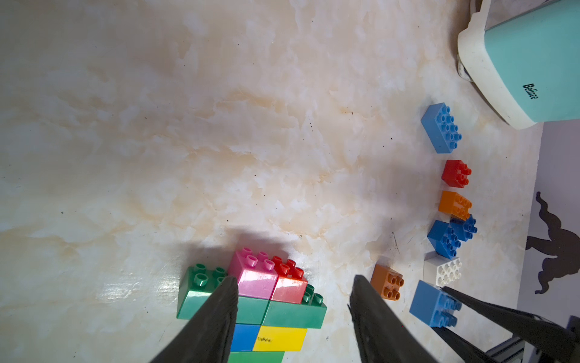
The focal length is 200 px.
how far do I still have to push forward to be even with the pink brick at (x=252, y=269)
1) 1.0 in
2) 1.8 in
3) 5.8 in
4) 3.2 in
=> 2
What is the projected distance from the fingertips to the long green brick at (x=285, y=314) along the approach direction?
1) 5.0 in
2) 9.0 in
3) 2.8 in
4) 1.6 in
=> 4
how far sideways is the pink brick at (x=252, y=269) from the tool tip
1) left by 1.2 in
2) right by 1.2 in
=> 1
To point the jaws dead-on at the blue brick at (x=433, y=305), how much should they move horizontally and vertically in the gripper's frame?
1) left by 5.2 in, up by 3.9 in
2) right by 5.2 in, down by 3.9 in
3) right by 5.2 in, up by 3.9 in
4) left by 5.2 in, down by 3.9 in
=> 2
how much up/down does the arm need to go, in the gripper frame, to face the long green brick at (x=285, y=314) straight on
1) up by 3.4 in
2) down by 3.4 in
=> 2
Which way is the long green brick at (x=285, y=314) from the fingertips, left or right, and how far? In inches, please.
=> Left by 0.2 in.
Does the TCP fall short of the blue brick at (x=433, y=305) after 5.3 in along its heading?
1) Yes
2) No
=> 2
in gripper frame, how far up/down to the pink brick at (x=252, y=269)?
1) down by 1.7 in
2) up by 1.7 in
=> 1
